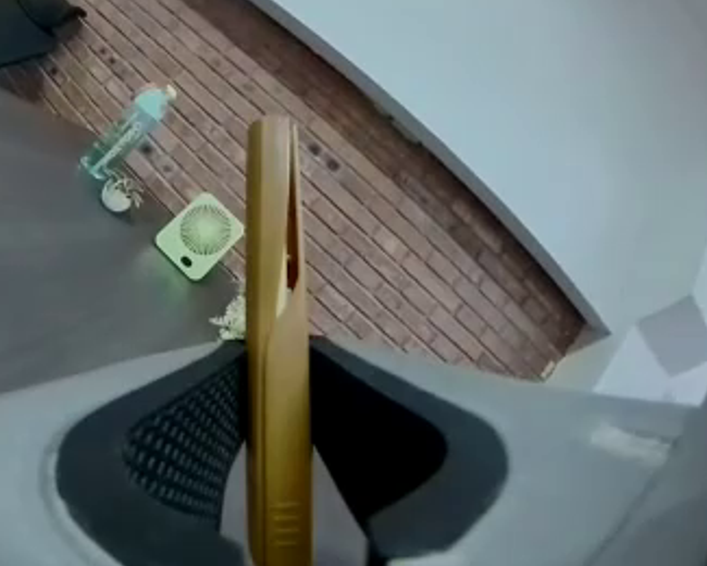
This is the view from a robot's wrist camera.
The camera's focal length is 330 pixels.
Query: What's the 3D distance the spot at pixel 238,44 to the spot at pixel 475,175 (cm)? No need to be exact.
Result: The segment joining the spot at pixel 238,44 and the spot at pixel 475,175 has a length of 84 cm.
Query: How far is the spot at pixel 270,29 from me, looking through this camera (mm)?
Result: In camera coordinates, the spot at pixel 270,29 has a depth of 811 mm.
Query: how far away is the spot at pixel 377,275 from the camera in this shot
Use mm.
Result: Relative to the camera, the spot at pixel 377,275 sits at a depth of 1012 mm.
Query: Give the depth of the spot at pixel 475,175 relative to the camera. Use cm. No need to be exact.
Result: The z-distance from the camera to the spot at pixel 475,175 is 88 cm.
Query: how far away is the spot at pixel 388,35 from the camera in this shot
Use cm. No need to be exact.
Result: The depth of the spot at pixel 388,35 is 76 cm.
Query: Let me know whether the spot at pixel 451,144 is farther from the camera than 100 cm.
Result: no
